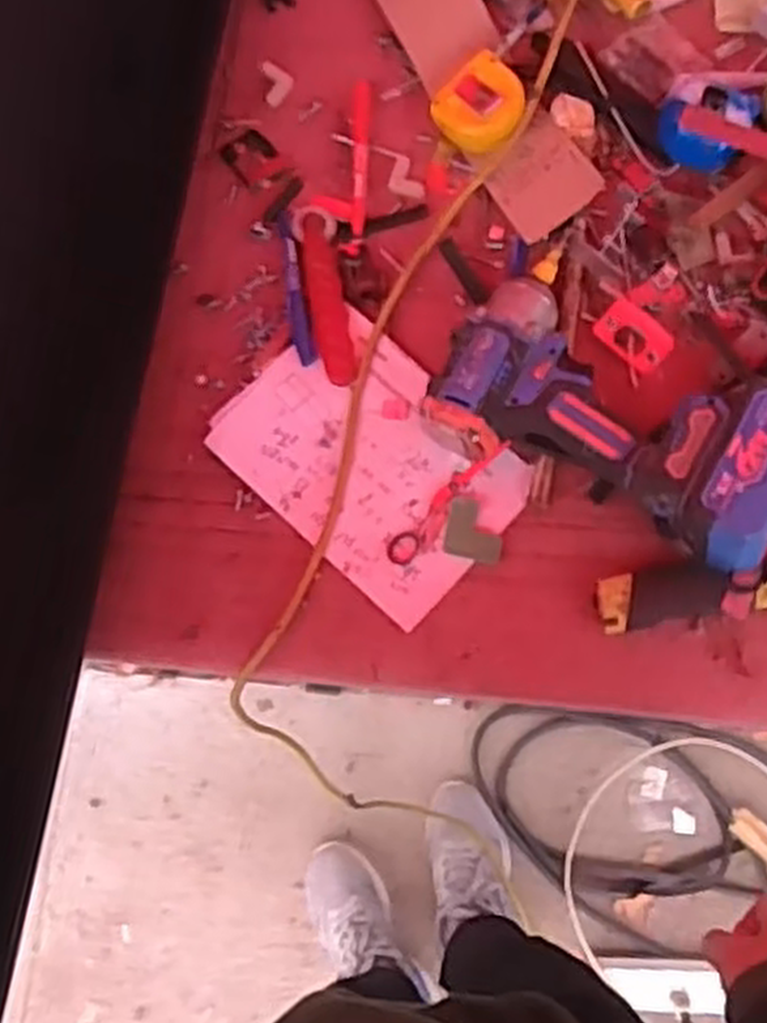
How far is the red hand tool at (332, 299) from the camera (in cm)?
75.1
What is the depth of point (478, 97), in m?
0.756
